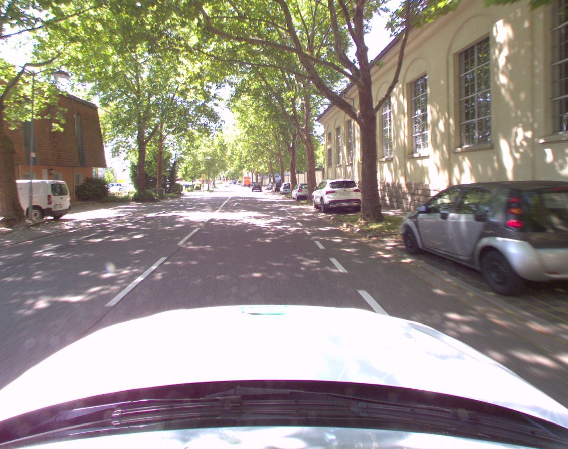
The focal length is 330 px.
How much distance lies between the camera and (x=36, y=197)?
1280 cm

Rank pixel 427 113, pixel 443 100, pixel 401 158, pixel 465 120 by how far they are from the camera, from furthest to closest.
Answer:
pixel 401 158 > pixel 427 113 > pixel 443 100 > pixel 465 120

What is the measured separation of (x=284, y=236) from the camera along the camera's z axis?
9.36m

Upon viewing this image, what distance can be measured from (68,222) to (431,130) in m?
15.3

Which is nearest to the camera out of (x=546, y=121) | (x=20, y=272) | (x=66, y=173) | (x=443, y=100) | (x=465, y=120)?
(x=20, y=272)

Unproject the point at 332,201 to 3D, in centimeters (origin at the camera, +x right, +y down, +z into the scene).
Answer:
(229, -113, 1582)

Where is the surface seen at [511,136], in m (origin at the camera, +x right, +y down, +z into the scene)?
(6.07, -2.36, 9.00)

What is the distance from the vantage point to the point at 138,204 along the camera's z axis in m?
24.7

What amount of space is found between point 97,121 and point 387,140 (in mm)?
23728

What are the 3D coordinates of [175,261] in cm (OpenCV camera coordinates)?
(-213, 70, 636)

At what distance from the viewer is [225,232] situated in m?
9.86

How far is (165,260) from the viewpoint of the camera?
6389 millimetres

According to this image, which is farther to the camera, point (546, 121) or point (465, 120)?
point (465, 120)

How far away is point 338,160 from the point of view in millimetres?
29085

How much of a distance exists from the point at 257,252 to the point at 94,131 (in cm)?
2527

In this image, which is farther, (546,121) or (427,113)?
(427,113)

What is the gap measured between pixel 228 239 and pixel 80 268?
143 inches

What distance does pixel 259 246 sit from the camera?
7914mm

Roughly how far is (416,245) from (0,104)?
14473 millimetres

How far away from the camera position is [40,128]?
1894 cm

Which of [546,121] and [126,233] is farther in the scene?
[126,233]

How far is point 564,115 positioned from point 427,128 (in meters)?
5.30

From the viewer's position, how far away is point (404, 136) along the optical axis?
50.3ft
